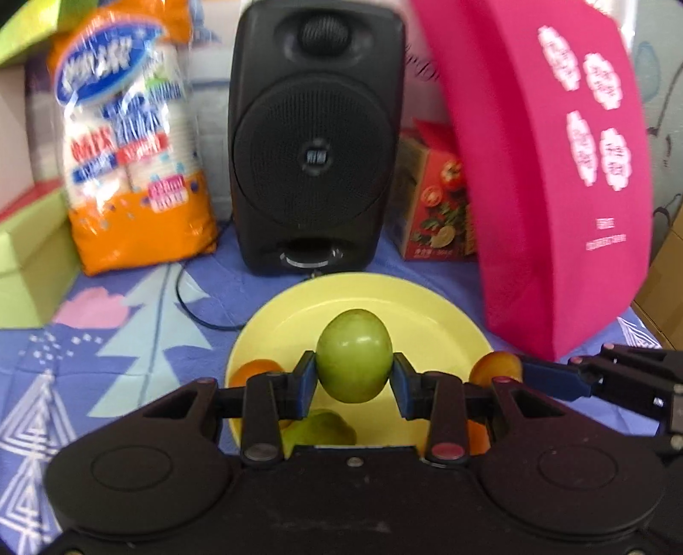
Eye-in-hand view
Q: For my lab report, what is the width of the round green fruit at (354, 351)?
A: 33 mm
Q: Need the farther of the round green fruit at (354, 351) and the red carton at (427, 212) from the camera.
A: the red carton
Q: Distance, the pink bag at (539, 81) to the red carton at (427, 212)?
A: 157 mm
